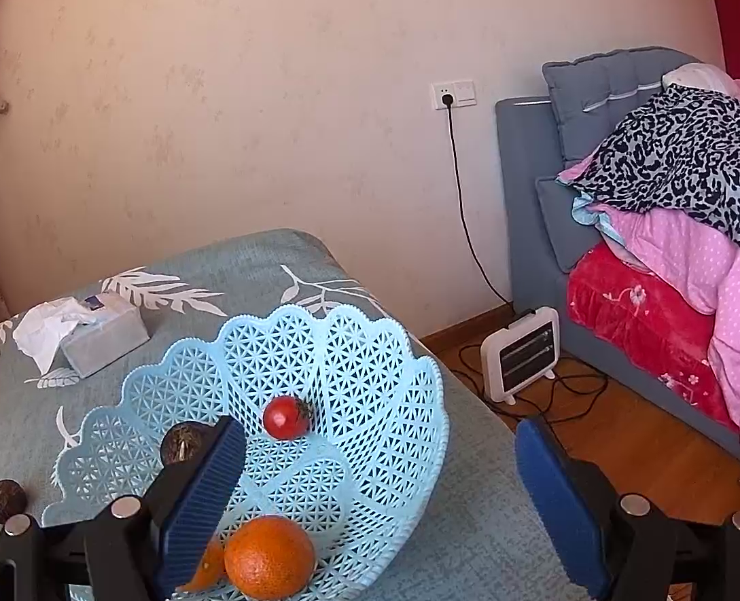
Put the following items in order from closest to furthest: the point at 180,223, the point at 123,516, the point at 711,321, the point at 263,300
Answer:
the point at 123,516
the point at 263,300
the point at 711,321
the point at 180,223

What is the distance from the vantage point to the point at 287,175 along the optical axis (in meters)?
1.15

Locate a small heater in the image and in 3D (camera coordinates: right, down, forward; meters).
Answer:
[521,354], at (0.474, 0.166, 1.243)

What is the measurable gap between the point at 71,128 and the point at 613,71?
5.838 feet

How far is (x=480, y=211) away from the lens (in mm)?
1451

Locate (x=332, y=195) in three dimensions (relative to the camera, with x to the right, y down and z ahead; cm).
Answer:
(-11.2, -31.3, 122.4)

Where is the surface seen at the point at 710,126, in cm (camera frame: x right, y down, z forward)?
(99.7, -52.4, 84.5)

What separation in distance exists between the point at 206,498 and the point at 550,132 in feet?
5.04

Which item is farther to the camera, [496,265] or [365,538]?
[496,265]

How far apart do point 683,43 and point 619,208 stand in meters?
1.80

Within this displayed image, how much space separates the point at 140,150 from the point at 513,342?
1.21 metres

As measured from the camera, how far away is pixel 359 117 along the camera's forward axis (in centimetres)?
117.2

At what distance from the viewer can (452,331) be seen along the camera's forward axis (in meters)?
1.57

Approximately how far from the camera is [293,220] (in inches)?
47.34

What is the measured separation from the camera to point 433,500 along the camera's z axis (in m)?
0.18

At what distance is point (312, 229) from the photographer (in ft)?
4.05

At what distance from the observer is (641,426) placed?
1.02 metres

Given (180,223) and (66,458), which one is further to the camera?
(180,223)

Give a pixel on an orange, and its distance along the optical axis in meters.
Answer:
(270, 557), 0.136 meters
